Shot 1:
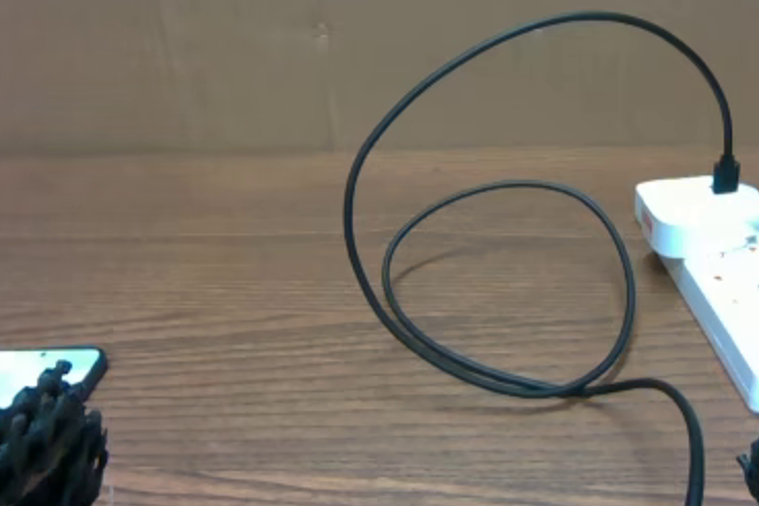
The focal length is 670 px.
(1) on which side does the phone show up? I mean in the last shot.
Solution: left
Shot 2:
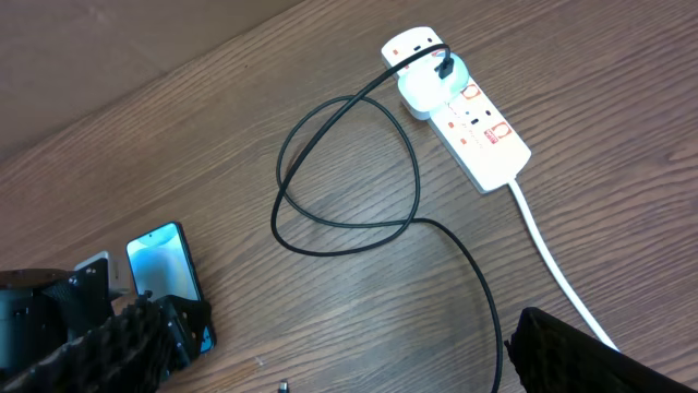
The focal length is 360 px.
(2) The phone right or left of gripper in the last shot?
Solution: left
